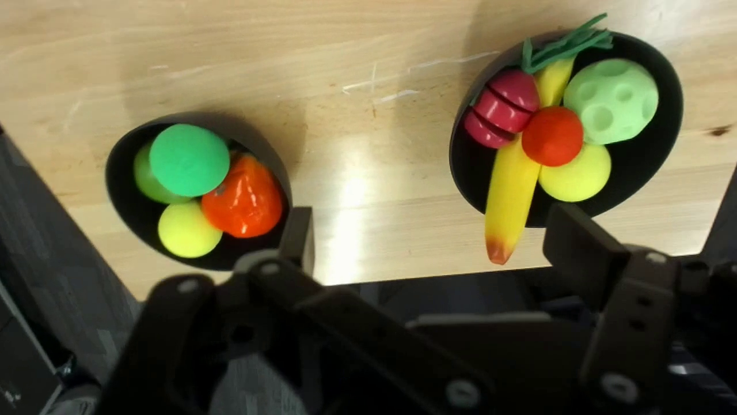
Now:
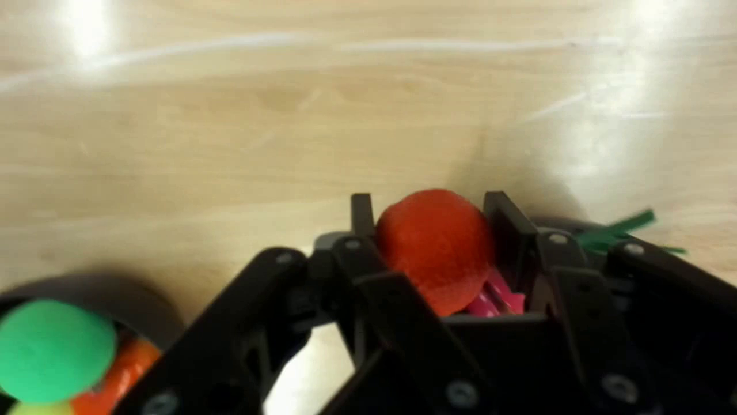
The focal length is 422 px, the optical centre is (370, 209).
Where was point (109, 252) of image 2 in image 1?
[211, 94]
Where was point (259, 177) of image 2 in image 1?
[323, 20]
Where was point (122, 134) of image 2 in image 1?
out of view
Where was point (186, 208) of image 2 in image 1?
[266, 53]
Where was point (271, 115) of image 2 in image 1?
out of view
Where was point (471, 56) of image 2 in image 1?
out of view
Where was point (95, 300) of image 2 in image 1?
[212, 124]
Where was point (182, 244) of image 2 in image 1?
[265, 85]
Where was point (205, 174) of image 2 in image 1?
[278, 20]
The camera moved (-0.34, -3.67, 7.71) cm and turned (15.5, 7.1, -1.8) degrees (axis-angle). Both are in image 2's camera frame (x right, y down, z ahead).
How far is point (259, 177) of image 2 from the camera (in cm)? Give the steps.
Match in image 1: (323, 20)
Lens distortion: small
Corrected for the turn = (323, 20) rotated by (-15.5, -7.1, 1.8) degrees = (279, 141)
Parallax in y = 141 - 177 = -36 px
Pixels from centre = 141 - 209 = -68 px
Depth = (focal length · move down - pixels from centre · move ahead) / parallax = (422 · (-3.67) - (-68) · 7.71) / (-36) = (-1548.74 - (-524.28)) / (-36) = -1024.46 / (-36) = 28.5 cm
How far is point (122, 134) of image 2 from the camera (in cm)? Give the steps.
Match in image 1: out of view, so can't triangulate
Depth ≈ 27.7 cm
